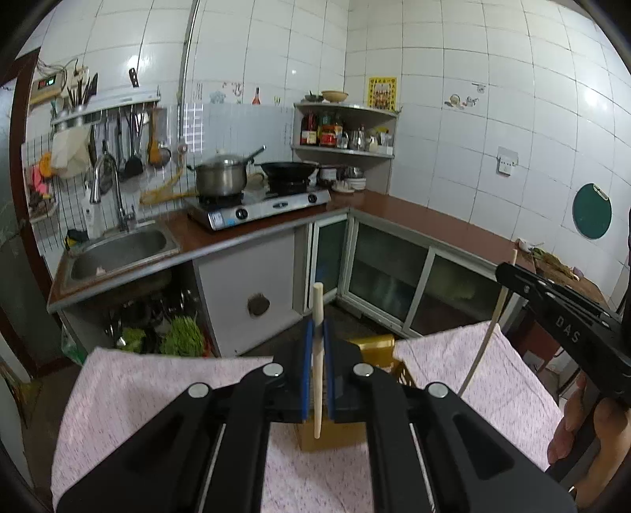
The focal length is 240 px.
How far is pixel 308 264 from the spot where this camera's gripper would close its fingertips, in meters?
1.171

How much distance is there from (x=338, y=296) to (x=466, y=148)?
52.05 inches

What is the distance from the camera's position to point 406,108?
139.9 cm

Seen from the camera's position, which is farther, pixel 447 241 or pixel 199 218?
pixel 447 241

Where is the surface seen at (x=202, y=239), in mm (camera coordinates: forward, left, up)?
(856, 434, 75)

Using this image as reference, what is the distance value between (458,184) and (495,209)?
296mm

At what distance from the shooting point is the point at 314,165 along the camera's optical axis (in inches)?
50.42

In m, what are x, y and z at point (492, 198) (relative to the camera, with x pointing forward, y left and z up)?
(1.208, -1.122, 0.385)

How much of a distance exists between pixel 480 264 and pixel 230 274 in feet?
3.661

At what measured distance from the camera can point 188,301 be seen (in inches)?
43.46

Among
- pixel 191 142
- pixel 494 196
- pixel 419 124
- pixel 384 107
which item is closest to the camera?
pixel 191 142

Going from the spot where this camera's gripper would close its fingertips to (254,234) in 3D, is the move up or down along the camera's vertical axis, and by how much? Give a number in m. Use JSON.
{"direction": "up", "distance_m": 0.133}

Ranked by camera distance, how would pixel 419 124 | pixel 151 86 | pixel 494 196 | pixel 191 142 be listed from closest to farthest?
1. pixel 151 86
2. pixel 191 142
3. pixel 494 196
4. pixel 419 124

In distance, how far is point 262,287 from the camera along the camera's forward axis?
1207 millimetres

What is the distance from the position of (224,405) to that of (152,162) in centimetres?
125.4

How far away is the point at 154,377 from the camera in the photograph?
1.129ft

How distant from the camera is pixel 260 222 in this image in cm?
103.8

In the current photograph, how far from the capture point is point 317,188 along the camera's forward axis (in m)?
1.350

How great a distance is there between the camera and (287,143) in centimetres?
156.1

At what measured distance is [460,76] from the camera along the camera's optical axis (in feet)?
3.366

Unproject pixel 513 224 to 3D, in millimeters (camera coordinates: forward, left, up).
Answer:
(1151, -1249, 222)

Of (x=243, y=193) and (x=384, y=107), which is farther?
(x=384, y=107)

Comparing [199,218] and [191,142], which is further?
[191,142]

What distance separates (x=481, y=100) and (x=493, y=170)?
47.3cm

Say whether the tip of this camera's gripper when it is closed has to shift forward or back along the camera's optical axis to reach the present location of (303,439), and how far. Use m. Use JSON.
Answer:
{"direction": "forward", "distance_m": 0.117}

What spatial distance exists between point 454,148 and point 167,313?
79.79 inches

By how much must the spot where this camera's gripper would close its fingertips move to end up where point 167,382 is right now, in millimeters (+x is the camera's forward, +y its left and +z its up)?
(211, 272, -191)
